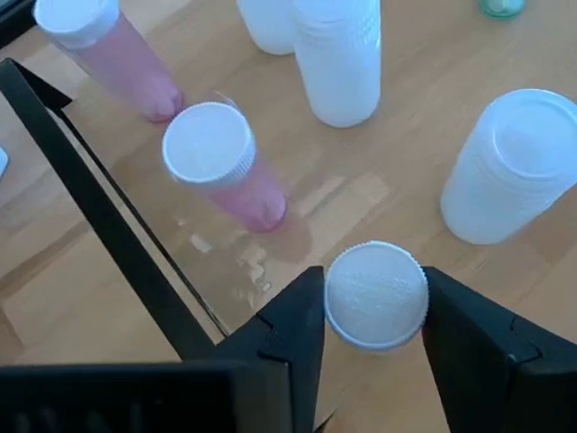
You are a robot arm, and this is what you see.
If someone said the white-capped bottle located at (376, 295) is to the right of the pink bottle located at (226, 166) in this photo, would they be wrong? no
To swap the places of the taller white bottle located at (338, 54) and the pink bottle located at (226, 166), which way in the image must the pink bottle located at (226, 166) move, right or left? right
